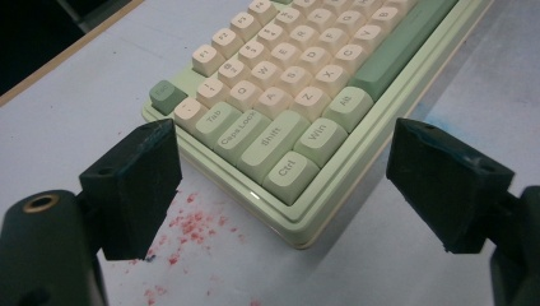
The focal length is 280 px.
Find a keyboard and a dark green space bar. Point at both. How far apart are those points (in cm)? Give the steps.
Keyboard: at (287, 98), depth: about 15.2 cm
Dark green space bar: at (381, 68), depth: about 14.5 cm
Difference in the image plane: about 5.1 cm
Depth difference = 15.2 - 14.5 = 0.7 cm
Straight-line distance = sqrt(difference in the image plane^2 + depth difference^2) = sqrt(5.1^2 + 0.7^2) = 5.1 cm
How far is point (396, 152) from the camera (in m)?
0.10
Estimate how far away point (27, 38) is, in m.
1.29
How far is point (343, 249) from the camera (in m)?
0.13
